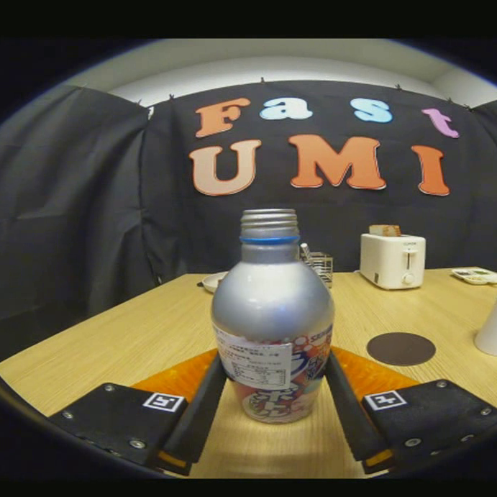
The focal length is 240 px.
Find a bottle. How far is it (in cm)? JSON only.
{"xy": [273, 310], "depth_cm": 9.7}
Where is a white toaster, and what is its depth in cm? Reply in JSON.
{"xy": [392, 267], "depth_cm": 48.8}
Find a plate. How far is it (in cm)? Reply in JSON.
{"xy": [206, 281], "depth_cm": 60.7}
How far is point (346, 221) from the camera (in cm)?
81.2
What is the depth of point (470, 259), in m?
0.701
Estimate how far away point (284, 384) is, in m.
0.108
